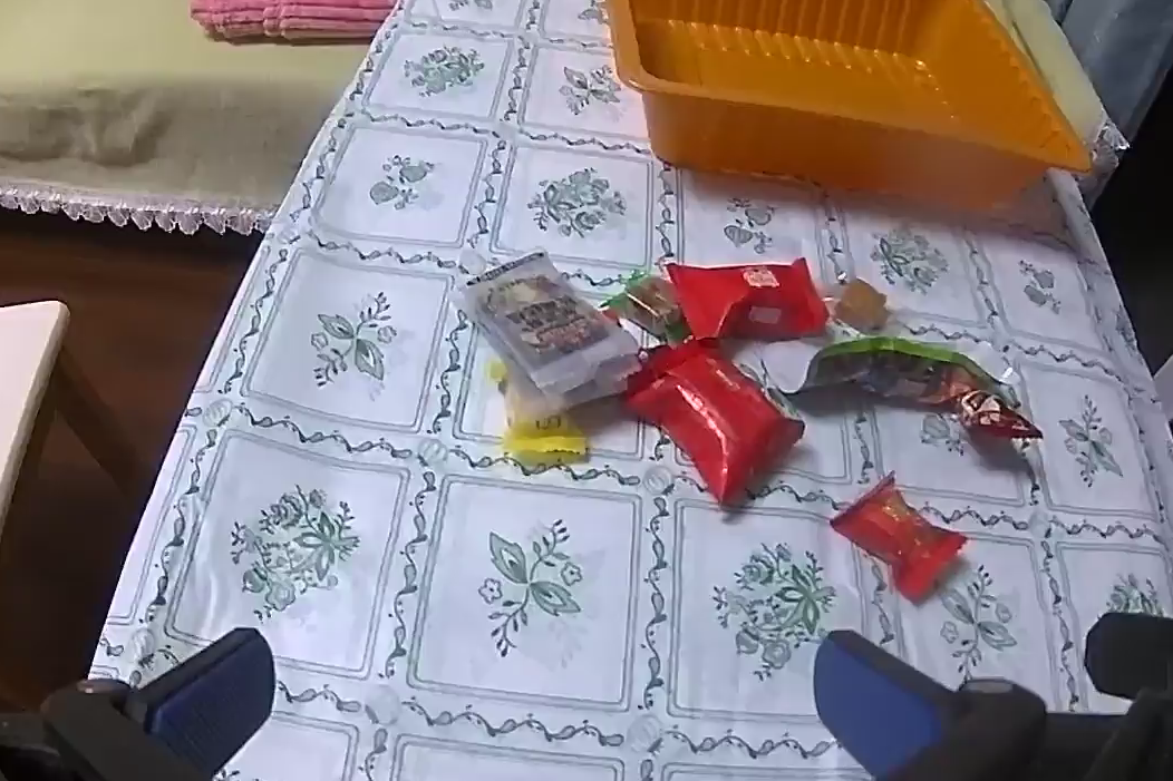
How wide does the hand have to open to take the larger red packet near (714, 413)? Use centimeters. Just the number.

3.8

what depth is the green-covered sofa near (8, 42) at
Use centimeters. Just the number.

110.4

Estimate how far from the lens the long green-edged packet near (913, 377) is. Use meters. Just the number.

0.332

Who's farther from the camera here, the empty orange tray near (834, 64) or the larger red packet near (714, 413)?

empty orange tray

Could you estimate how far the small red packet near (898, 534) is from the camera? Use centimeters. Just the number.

29.5

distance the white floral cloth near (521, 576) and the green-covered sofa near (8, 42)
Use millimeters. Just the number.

1429

